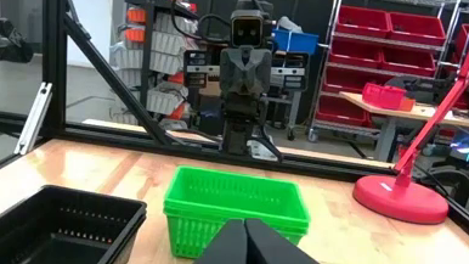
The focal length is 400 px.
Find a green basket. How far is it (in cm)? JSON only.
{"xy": [267, 196], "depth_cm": 49.4}
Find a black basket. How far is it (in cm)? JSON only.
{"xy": [38, 263], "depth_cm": 37.3}
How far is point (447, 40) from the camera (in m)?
3.633
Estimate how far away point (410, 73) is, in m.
3.634
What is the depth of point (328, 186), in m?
0.697
